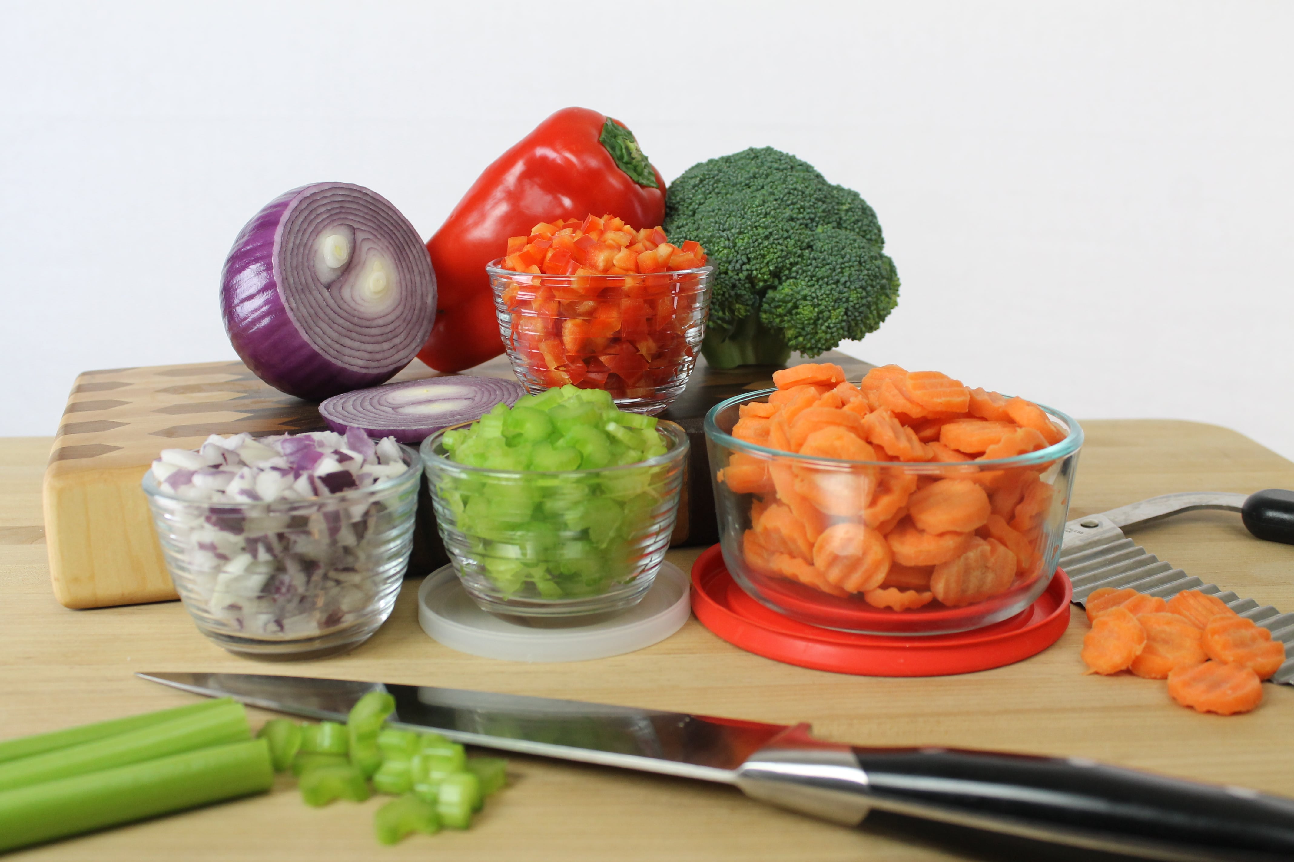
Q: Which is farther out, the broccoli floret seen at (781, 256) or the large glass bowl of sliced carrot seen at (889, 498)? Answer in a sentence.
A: Between the broccoli floret seen at (781, 256) and the large glass bowl of sliced carrot seen at (889, 498), the object deeper in the scene is the broccoli floret.
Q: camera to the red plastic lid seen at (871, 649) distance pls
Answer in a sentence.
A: The red plastic lid seen at (871, 649) appears at a camera distance of 57.4 centimeters.
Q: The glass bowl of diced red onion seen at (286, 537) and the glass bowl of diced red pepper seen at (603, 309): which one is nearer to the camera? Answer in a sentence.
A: The glass bowl of diced red onion seen at (286, 537) and the glass bowl of diced red pepper seen at (603, 309) differ in depth, and the closer of them is the glass bowl of diced red onion.
